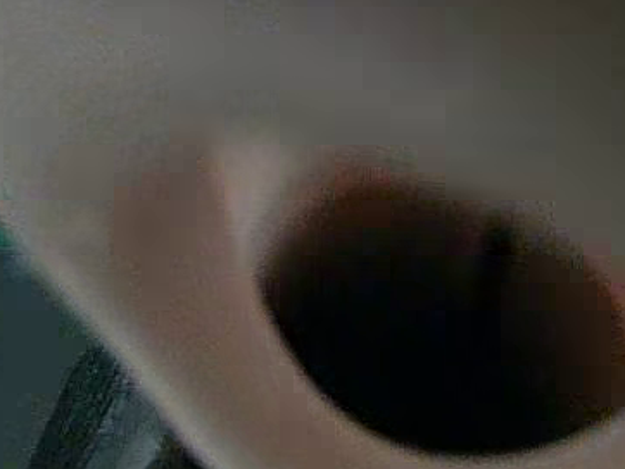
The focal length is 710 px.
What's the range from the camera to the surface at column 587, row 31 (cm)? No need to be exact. 7 cm
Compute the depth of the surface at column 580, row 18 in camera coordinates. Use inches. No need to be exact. 3 in
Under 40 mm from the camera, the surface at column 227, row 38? No
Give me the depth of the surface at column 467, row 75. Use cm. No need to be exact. 8 cm
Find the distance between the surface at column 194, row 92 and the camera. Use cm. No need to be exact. 10 cm
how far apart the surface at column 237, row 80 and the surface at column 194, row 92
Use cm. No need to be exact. 1 cm
